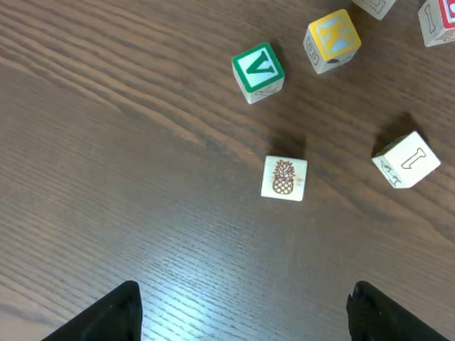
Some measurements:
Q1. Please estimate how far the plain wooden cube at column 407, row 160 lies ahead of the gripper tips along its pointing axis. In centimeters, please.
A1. Roughly 15cm ahead of the tips.

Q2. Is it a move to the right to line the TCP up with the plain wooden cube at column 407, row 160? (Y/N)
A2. Y.

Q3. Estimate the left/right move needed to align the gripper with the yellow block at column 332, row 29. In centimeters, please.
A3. I'd say 7cm right.

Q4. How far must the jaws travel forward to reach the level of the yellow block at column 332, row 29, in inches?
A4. About 8in, forward only.

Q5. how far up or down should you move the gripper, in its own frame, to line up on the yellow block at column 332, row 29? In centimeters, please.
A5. You'd move 7cm up.

